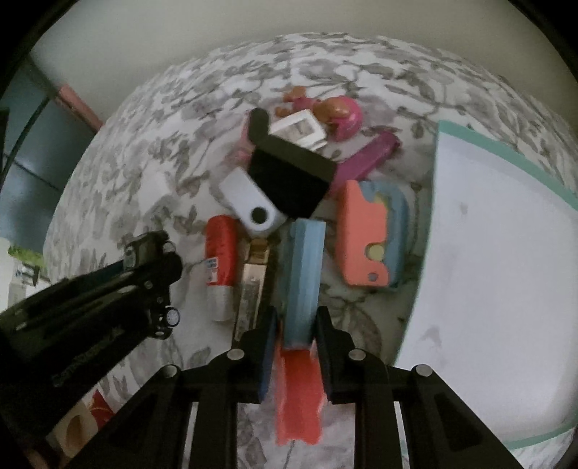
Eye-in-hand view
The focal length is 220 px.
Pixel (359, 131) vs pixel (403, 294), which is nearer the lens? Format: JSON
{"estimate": "pixel (403, 294)"}
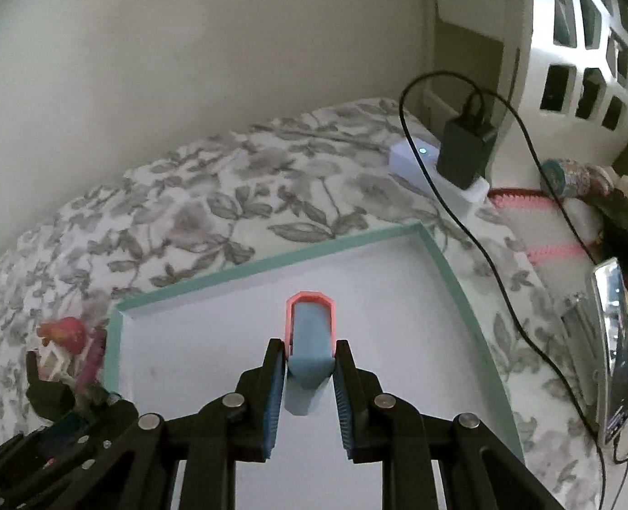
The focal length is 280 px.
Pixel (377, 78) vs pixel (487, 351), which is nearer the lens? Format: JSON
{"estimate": "pixel (487, 351)"}
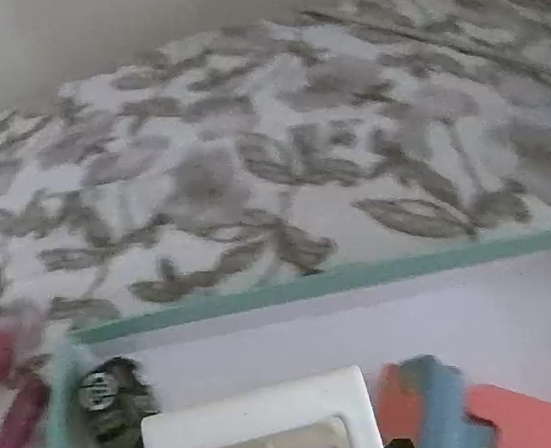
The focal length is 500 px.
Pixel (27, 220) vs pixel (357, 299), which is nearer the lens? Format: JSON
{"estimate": "pixel (357, 299)"}
